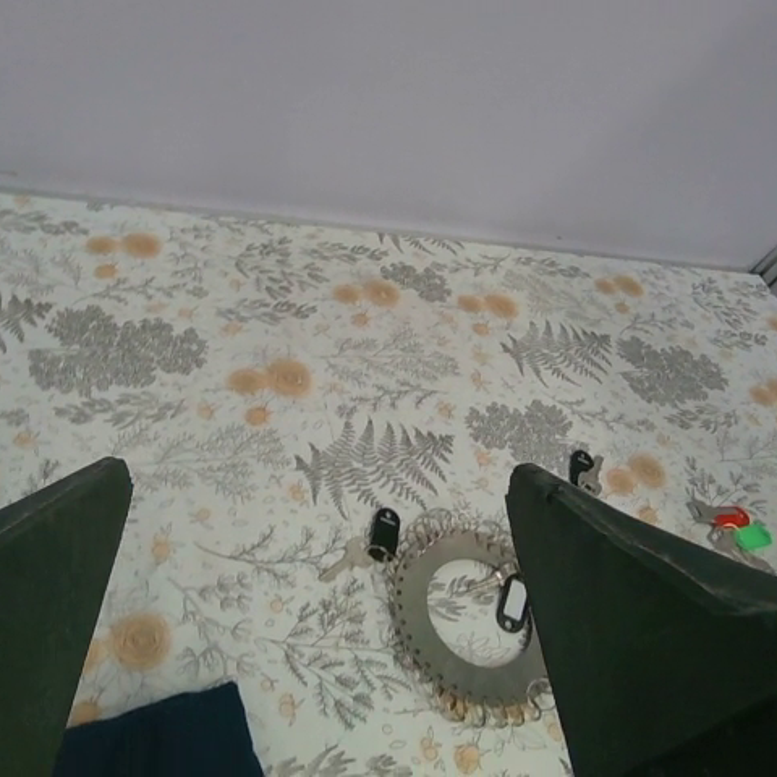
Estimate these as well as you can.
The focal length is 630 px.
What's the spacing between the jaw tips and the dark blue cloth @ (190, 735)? 290 millimetres
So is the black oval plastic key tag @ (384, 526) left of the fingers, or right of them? right
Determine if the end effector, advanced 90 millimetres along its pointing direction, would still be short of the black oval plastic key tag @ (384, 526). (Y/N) Y
